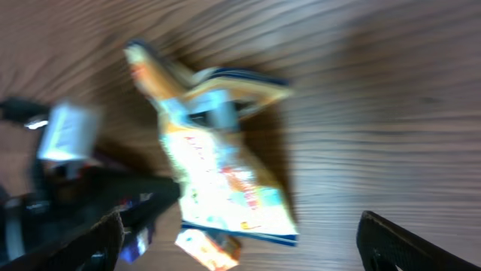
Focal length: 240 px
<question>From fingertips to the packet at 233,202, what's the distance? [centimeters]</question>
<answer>14.6 cm.</answer>
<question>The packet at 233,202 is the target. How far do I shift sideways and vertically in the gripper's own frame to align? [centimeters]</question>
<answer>Left 0.6 cm and down 8.7 cm.</answer>
